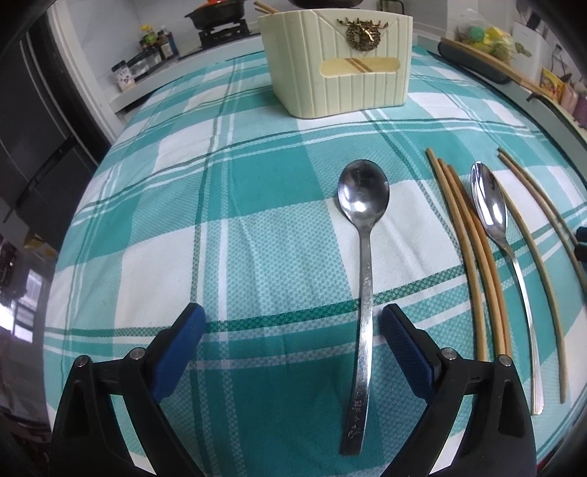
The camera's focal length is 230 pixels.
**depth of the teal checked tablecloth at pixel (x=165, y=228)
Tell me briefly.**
About 16.7 centimetres.

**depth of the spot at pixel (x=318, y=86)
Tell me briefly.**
About 18.5 centimetres.

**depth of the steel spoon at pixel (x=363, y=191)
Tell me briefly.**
About 13.9 centimetres.

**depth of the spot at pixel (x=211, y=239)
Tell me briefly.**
About 15.3 centimetres.

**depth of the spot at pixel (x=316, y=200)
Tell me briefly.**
About 15.7 centimetres.

